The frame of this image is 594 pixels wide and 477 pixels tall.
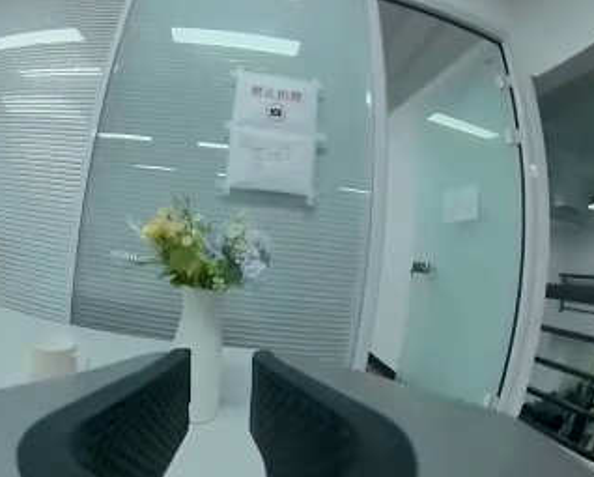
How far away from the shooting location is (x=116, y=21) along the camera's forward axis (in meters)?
0.813

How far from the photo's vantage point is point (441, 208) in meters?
1.840

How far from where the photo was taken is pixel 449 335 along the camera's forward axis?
1.698 meters

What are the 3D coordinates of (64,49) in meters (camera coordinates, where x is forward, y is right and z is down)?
(0.758, -0.922, -0.788)

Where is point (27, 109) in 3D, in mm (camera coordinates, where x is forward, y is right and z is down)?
(727, -1050, -513)

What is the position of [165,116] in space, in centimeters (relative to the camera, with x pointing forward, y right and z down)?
(87.7, -45.8, -43.8)

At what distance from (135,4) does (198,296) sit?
1256 millimetres

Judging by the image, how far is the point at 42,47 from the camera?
72.7 cm

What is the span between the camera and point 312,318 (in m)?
1.020

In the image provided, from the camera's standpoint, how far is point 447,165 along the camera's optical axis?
69.73 inches

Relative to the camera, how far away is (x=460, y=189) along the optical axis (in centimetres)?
167.7

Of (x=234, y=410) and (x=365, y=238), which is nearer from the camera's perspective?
(x=234, y=410)

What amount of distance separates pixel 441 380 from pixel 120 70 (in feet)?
7.747

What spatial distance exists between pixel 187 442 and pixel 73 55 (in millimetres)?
1349

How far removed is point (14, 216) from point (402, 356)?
8.246 feet

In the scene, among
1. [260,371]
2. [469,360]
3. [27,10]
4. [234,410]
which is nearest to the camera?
[260,371]

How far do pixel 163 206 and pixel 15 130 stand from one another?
2.405 feet

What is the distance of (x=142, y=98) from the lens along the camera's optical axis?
0.854 metres

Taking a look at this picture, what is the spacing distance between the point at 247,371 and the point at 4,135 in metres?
1.270

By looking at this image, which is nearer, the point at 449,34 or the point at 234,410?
the point at 234,410

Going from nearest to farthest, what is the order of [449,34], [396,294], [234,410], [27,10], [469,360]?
[234,410] → [27,10] → [449,34] → [469,360] → [396,294]

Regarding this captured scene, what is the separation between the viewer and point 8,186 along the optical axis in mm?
718

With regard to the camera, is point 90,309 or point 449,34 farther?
point 449,34
